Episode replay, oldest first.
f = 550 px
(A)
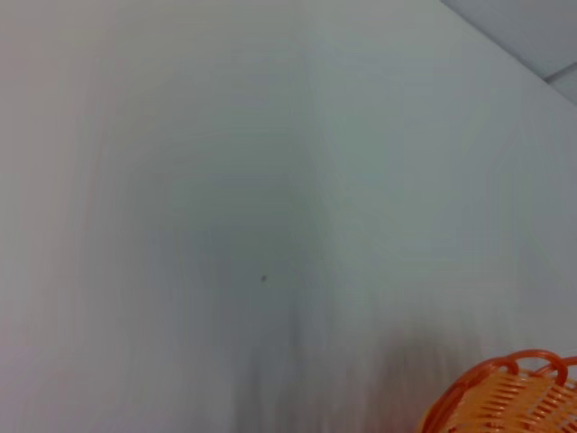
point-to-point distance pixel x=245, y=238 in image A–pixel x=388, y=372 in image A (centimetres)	8.6
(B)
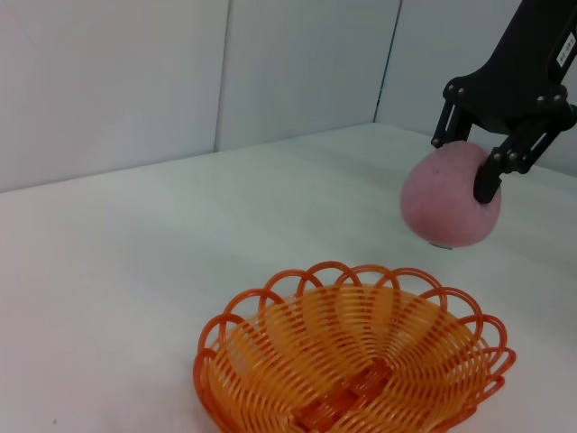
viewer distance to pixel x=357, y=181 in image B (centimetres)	60.8
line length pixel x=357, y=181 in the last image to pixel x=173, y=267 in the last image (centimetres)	29.1
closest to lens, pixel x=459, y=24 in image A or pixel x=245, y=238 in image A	pixel x=245, y=238 in image A
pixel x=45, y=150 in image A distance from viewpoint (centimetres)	16.6
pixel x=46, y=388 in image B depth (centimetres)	25.8
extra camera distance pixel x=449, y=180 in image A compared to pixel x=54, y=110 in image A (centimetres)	15.2
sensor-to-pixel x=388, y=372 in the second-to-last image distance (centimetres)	23.1
